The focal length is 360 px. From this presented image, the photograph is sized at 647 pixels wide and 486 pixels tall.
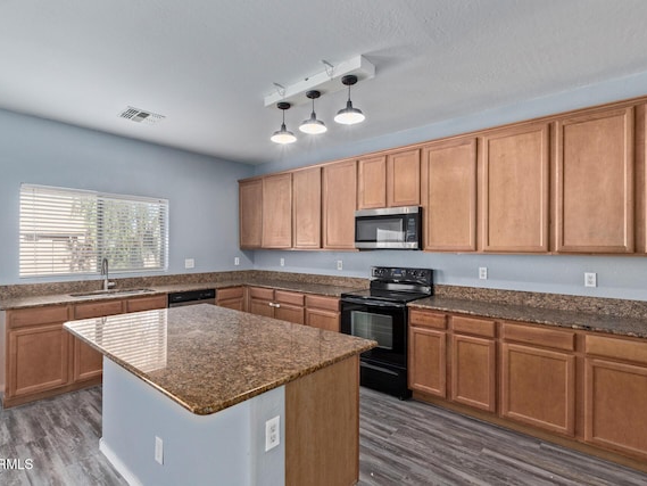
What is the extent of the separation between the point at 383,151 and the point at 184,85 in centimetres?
202

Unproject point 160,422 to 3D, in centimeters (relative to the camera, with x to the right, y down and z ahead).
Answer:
(-84, 93, 183)

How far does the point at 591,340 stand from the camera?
2434mm

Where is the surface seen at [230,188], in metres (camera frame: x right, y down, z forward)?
(-1.42, -0.83, 5.40)

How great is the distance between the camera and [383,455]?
247cm

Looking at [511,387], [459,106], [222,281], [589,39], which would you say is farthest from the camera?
[222,281]

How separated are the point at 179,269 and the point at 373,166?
2.91 meters

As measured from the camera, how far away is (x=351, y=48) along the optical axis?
229cm

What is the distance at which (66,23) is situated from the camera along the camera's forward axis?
6.60 feet

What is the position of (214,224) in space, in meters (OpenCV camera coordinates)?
(-1.61, -0.27, 5.20)

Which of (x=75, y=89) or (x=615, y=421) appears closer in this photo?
(x=615, y=421)

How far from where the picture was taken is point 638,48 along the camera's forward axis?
2327 mm

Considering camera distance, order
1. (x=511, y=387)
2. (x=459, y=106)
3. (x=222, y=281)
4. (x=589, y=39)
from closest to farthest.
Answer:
(x=589, y=39) → (x=511, y=387) → (x=459, y=106) → (x=222, y=281)

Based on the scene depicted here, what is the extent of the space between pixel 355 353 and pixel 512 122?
8.25 ft

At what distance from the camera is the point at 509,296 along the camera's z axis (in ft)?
10.7

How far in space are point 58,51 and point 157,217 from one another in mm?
2524

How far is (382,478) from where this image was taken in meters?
2.23

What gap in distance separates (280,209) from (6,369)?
3225 mm

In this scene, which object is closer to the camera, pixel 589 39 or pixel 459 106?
pixel 589 39

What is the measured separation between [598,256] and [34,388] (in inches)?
192

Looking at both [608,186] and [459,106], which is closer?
[608,186]

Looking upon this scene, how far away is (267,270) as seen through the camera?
5.55 meters

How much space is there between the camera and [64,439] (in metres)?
2.57
